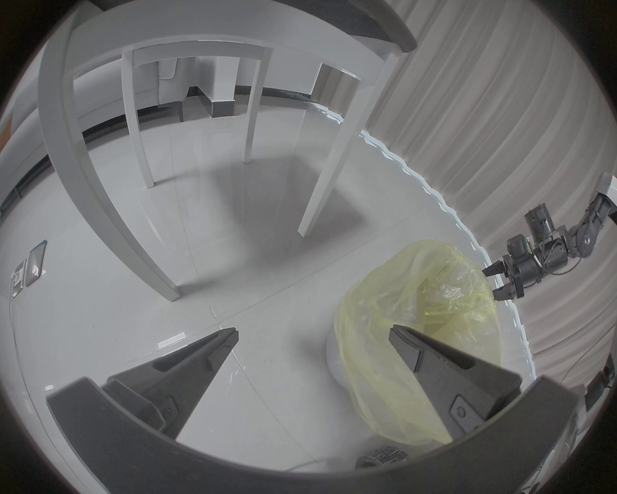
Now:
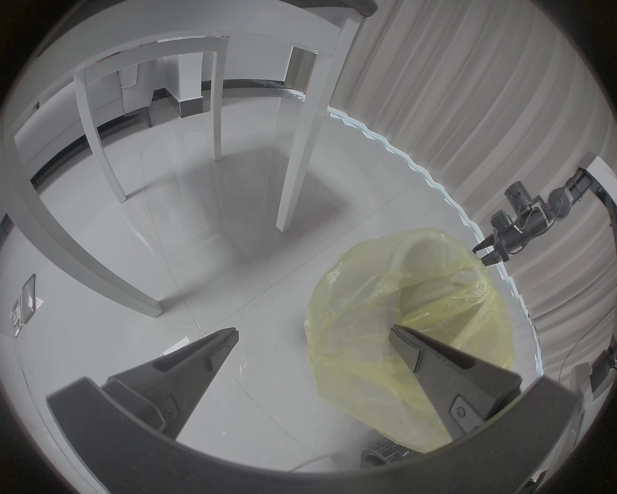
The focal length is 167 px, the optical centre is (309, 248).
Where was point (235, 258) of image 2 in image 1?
[256, 256]
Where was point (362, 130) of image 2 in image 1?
[382, 150]
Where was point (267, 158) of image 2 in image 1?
[293, 167]
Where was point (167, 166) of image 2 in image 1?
[197, 161]
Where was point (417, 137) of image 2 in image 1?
[434, 161]
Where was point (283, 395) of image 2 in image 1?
[288, 392]
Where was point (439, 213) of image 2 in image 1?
[449, 237]
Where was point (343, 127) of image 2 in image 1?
[364, 145]
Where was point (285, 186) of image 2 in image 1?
[314, 194]
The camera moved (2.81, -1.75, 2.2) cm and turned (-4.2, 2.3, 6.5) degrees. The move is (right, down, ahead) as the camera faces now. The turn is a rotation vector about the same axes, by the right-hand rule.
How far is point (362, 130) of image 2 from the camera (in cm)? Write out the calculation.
Match in image 1: (382, 150)
Lens distortion: too large to triangulate
Depth: about 118.7 cm
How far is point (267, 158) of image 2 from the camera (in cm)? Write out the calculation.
Match in image 1: (293, 167)
Lens distortion: too large to triangulate
Depth: about 56.7 cm
